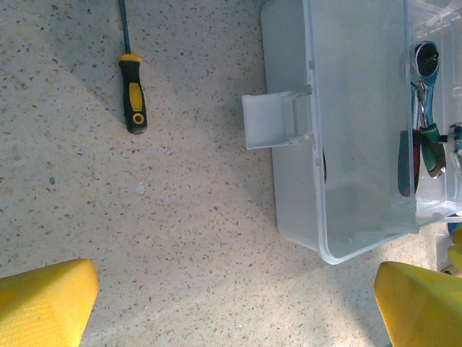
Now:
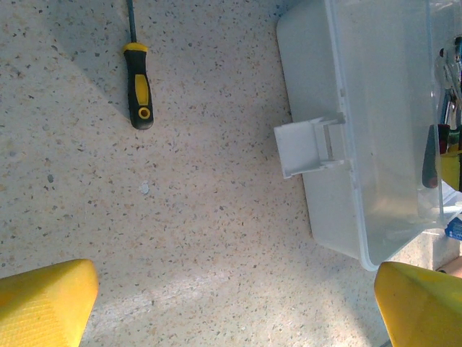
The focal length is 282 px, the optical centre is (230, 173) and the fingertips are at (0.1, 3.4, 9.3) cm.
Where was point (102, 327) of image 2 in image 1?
[101, 321]
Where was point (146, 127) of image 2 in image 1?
[141, 132]
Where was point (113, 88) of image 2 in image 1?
[109, 96]
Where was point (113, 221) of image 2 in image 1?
[111, 220]
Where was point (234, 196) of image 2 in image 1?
[228, 197]
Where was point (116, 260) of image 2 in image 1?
[114, 258]
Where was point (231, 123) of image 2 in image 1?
[223, 127]
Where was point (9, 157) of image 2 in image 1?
[14, 161]
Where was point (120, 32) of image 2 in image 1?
[115, 44]
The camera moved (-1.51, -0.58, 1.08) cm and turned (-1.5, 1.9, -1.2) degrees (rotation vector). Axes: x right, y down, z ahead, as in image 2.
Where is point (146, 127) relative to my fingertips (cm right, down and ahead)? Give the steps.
Same point in image 1: (141, 132)
Lens distortion: small
Without the rotation = (141, 132) rotated by (1.5, -1.9, 1.2) degrees = (131, 122)
Shift in x = 131 − 146 = -15 px
Pixels from centre = 131 − 230 = -99 px
Depth = (focal length × move right − pixels from centre × move ahead) / shift = (282 × (-1.51) − (-99) × 1.08) / (-15) = (-425.82 − (-106.92)) / (-15) = -318.9 / (-15) = 21.3 cm
Right of the camera = (x − centre x) × depth / focal length = (146 − 230) × 21.3 / 282 = -6.3 cm
Down from the camera = (y − centre y) × depth / focal length = (127 − 173) × 21.3 / 282 = -3.5 cm
From the fingertips = (right, down, depth) − fingertips = (-6.3, -3.5, 21.3) − (0.1, 3.4, 9.3) = (-6.4, -6.9, 12.0) cm
If I closed now, would that point be between the fingertips? no
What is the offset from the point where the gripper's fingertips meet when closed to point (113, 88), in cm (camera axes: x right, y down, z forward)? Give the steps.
Same point in image 1: (109, 96)
Lens distortion: small
Without the rotation = (109, 96) rotated by (1.5, -1.9, 1.2) degrees = (99, 84)
Shift in x = 99 − 113 = -14 px
Pixels from centre = 99 − 230 = -131 px
Depth = (focal length × move right − pixels from centre × move ahead) / shift = (282 × (-1.51) − (-131) × 1.08) / (-14) = (-425.82 − (-141.48)) / (-14) = -284.34 / (-14) = 20.3 cm
Right of the camera = (x − centre x) × depth / focal length = (113 − 230) × 20.3 / 282 = -8.4 cm
Down from the camera = (y − centre y) × depth / focal length = (88 − 173) × 20.3 / 282 = -6.1 cm
From the fingertips = (right, down, depth) − fingertips = (-8.4, -6.1, 20.3) − (0.1, 3.4, 9.3) = (-8.5, -9.5, 11.0) cm
If I closed now, would that point be between the fingertips? no
